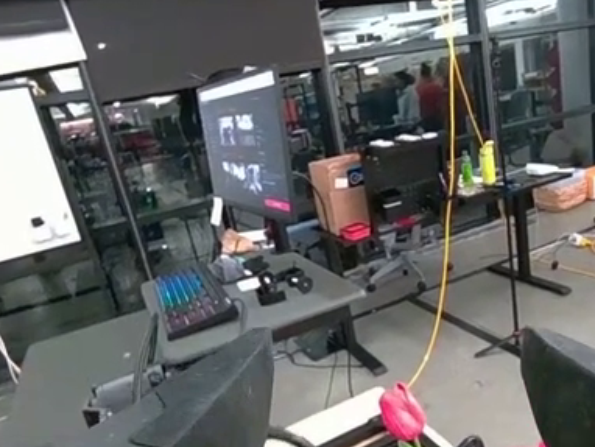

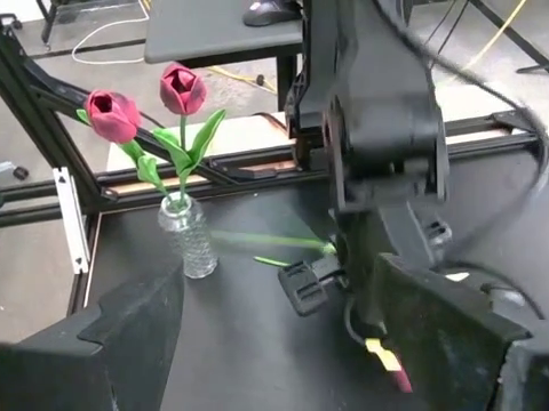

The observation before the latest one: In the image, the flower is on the right.
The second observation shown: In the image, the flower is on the left.
